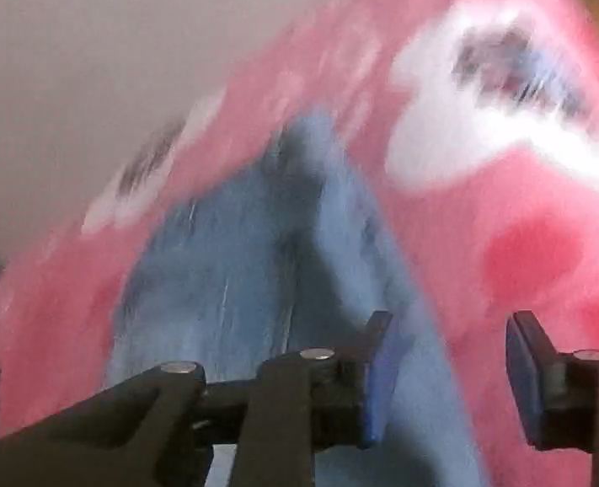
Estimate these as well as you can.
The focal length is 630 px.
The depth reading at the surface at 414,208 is 31.6 centimeters.
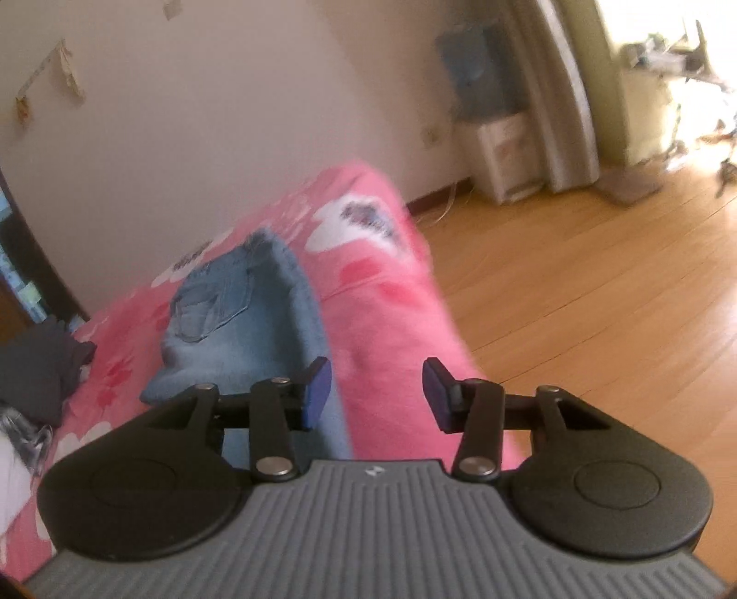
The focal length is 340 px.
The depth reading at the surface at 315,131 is 133.2 centimeters.
